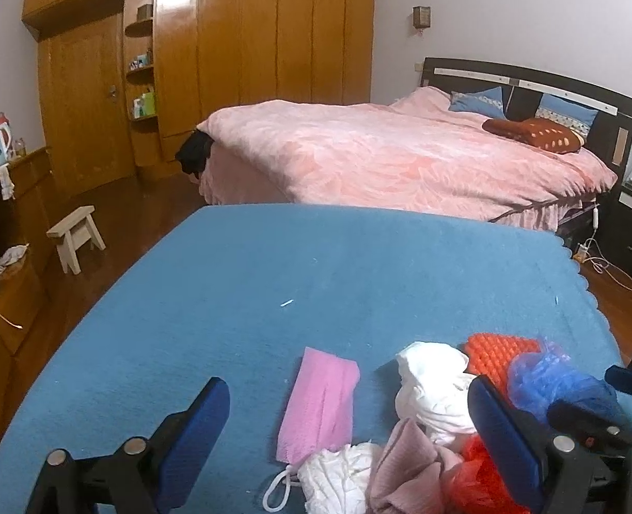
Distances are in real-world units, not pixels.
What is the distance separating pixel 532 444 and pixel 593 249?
1.955 m

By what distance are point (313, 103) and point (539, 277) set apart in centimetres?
324.9

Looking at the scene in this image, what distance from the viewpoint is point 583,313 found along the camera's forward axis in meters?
0.255

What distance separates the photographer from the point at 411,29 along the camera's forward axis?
8.157ft

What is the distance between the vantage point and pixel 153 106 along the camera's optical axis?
7.936ft

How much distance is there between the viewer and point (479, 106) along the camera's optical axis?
1854 mm

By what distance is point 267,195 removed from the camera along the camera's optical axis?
0.793m

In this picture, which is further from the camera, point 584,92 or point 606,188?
point 584,92

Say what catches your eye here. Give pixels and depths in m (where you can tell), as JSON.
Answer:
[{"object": "blue plastic bag", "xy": [555, 383], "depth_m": 0.143}, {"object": "pink cloth", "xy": [411, 476], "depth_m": 0.112}, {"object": "white crumpled bag", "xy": [431, 388], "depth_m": 0.158}, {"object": "bed", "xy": [400, 155], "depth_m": 0.679}, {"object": "red plastic bag", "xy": [481, 486]}, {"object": "pink face mask", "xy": [317, 408], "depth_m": 0.173}]

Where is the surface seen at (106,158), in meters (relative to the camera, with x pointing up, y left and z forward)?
(1.084, 2.213, 2.685)

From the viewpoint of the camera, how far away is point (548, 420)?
0.124m

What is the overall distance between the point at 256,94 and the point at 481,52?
2070 mm

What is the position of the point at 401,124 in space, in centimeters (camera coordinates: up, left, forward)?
(60.2, -36.7, 130.0)

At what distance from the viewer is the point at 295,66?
279.8 centimetres

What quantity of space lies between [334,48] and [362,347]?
350.3cm

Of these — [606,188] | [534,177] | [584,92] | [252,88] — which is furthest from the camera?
[252,88]

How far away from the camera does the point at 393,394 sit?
0.202 metres

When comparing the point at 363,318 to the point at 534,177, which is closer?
the point at 363,318
